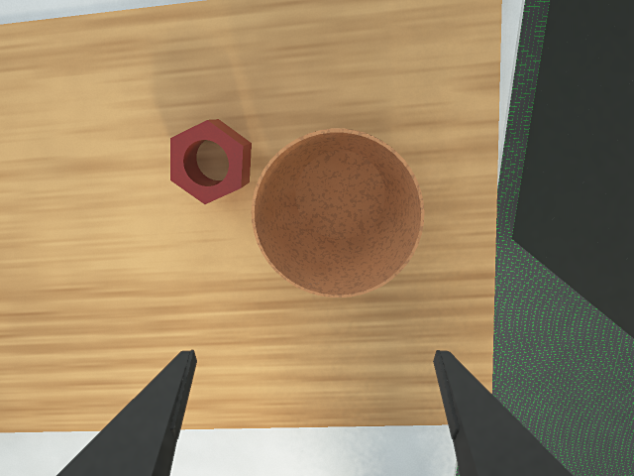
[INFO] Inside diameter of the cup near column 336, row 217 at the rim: 7.5 cm
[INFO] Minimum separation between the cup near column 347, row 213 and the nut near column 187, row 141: 1.7 cm
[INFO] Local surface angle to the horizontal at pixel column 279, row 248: 84 degrees
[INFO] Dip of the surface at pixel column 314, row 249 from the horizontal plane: 67 degrees
